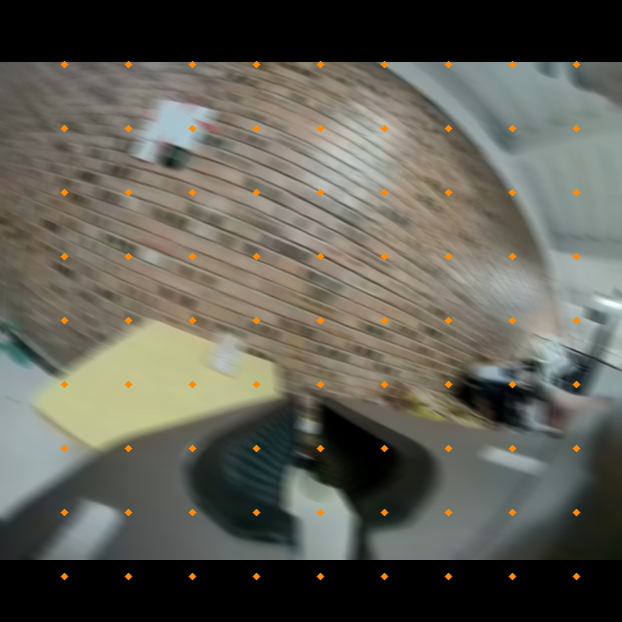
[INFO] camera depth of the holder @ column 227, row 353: 0.648 metres
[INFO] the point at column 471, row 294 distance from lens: 1.074 metres
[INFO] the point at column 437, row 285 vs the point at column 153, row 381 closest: The point at column 153, row 381
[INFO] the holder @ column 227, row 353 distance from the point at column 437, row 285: 1.105 metres
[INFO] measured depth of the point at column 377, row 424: 0.069 metres
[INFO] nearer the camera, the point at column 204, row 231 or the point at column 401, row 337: The point at column 204, row 231
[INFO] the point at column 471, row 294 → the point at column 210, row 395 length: 1.514 metres
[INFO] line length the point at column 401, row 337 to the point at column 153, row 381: 1.107 metres
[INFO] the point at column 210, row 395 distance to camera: 0.512 metres
